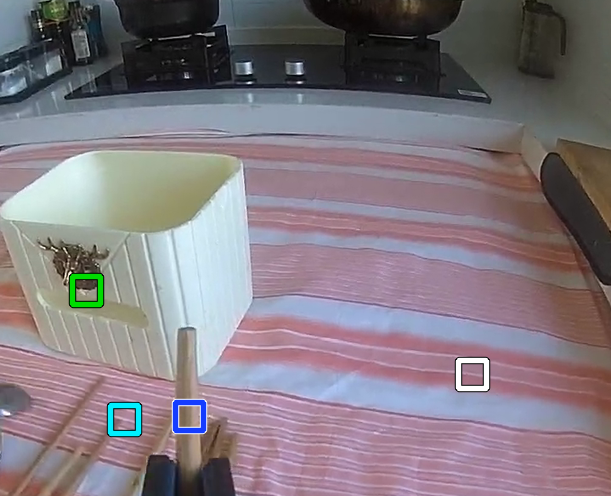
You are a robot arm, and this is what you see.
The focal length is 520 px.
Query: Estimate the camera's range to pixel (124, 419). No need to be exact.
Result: Approx. 33 centimeters
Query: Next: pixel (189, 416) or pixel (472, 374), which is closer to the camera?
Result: Pixel (189, 416)
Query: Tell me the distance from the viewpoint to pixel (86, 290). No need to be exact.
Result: Approx. 33 centimeters
